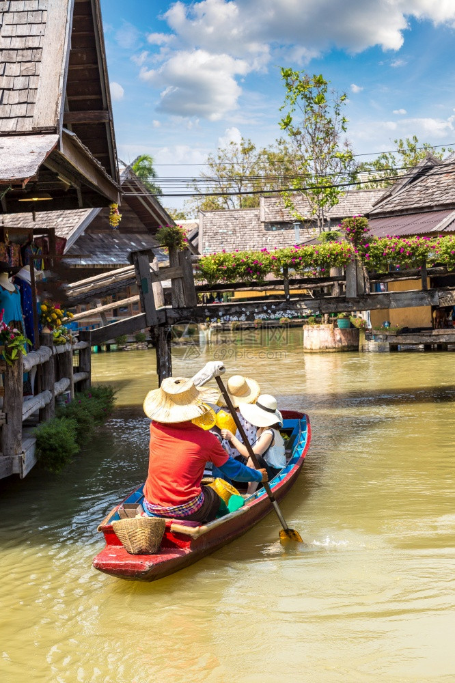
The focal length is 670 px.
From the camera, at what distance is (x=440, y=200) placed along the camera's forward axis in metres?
24.0

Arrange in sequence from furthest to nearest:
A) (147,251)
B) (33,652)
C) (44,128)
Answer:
(147,251), (44,128), (33,652)

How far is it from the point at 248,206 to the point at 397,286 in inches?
1375

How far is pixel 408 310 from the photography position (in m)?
22.7

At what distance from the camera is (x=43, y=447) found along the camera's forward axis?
8500mm

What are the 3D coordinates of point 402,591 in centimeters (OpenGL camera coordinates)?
(146, -208, -559)

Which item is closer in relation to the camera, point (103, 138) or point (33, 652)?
point (33, 652)

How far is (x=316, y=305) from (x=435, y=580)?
829cm

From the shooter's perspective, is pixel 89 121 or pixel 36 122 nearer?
pixel 36 122

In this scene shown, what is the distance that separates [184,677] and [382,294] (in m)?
9.97

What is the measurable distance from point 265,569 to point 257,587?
37 cm

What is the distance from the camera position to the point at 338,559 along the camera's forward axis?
20.6 ft

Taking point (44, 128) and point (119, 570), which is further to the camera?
point (44, 128)

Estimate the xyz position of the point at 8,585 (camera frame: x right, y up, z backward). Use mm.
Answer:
(-1955, -2180, -5996)

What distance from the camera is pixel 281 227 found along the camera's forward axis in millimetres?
42219

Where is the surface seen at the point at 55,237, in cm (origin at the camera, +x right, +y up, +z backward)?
(-283, 171, -1105)

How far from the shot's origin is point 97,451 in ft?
36.1

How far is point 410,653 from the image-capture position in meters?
4.66

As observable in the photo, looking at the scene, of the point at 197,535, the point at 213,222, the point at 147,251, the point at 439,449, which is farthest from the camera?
the point at 213,222

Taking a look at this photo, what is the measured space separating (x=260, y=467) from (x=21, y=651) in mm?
3165

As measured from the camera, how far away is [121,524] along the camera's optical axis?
5500mm

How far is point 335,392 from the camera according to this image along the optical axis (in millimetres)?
15688

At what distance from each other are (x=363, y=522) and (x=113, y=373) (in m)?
15.0
